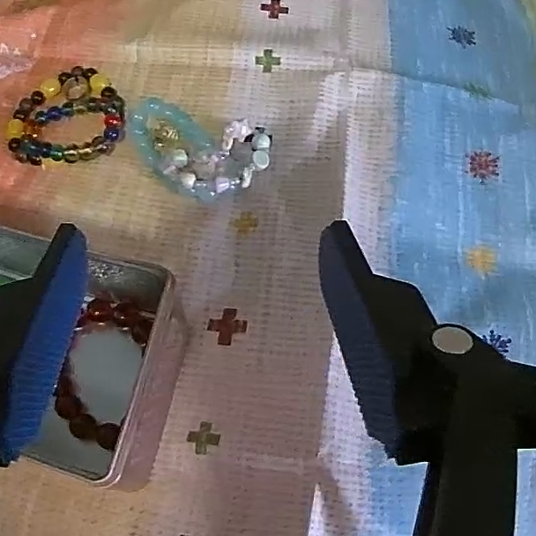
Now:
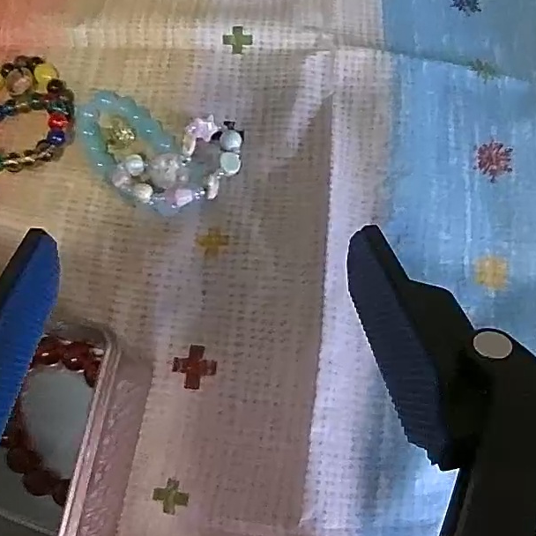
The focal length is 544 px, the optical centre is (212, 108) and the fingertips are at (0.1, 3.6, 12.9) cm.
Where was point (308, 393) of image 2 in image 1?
[325, 345]
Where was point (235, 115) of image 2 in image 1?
[265, 121]
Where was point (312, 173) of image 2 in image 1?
[329, 171]
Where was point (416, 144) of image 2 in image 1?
[417, 150]
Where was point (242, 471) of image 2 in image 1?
[268, 413]
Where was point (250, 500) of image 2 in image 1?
[275, 438]
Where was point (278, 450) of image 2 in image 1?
[299, 394]
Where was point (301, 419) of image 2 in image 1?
[319, 367]
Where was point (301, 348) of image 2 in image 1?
[320, 309]
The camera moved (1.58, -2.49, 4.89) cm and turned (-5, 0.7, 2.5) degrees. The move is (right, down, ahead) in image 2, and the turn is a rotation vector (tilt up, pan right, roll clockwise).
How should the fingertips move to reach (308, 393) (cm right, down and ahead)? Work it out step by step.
Match in image 1: (325, 345)
Lens distortion: too large to triangulate
Estimated depth ~ 18.9 cm
Right of the camera ~ 3.7 cm
Down from the camera ~ 11.2 cm
Offset = (right, down, depth) - fingertips = (3.7, 11.2, 18.9) - (0.1, 3.6, 12.9) = (3.6, 7.6, 6.0) cm
Is that point where the fingertips would close? no
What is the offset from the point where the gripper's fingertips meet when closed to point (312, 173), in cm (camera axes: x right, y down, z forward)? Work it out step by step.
Match in image 1: (329, 171)
Lens distortion: small
Without the rotation = (329, 171) rotated by (5, -0.7, -2.5) degrees = (323, 118)
Parallax in y = 118 - 173 = -55 px
Pixels from centre = 118 - 108 = 10 px
Depth = (focal length * move down - pixels from centre * move ahead) / parallax = (544 * (-2.49) - 10 * 4.89) / (-55) = (-1354.56 - 48.9) / (-55) = -1403.46 / (-55) = 25.5 cm
Right of the camera = (x - centre x) * depth / focal length = (312 - 212) * 25.5 / 544 = 4.7 cm
Down from the camera = (y - centre y) * depth / focal length = (173 - 108) * 25.5 / 544 = 3.0 cm
Offset = (right, down, depth) - fingertips = (4.7, 3.0, 25.5) - (0.1, 3.6, 12.9) = (4.6, -0.6, 12.6) cm
Is that point where the fingertips would close? no
